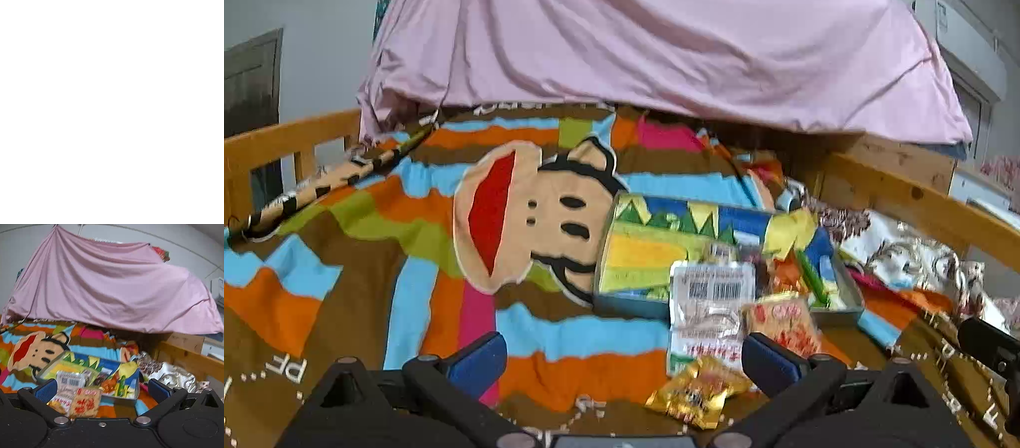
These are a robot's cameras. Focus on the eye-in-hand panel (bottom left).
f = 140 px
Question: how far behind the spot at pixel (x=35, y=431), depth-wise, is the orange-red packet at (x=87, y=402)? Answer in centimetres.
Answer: about 29.1 cm

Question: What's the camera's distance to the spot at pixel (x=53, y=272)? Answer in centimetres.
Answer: about 97.7 cm

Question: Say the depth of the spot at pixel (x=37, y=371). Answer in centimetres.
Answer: about 49.3 cm

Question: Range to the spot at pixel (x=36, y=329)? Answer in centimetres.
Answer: about 72.5 cm

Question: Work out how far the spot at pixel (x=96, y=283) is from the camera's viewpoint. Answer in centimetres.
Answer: about 87.8 cm

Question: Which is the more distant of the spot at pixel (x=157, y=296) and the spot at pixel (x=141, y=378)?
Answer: the spot at pixel (x=157, y=296)

